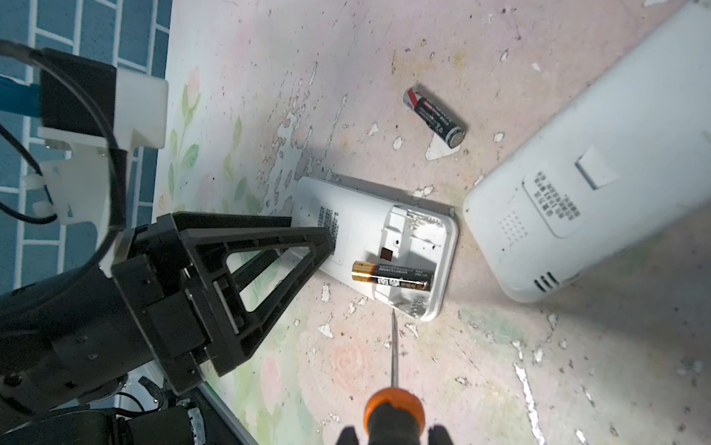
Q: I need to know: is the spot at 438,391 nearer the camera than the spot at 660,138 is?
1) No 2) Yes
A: 1
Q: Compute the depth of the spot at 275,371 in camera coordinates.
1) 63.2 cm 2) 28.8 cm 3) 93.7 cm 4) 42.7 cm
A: 2
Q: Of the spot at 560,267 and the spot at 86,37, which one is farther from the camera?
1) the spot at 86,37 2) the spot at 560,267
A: 1
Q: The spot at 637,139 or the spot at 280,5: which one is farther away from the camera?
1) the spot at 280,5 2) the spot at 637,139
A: 1
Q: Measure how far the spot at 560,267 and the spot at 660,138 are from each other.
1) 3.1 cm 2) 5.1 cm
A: 2
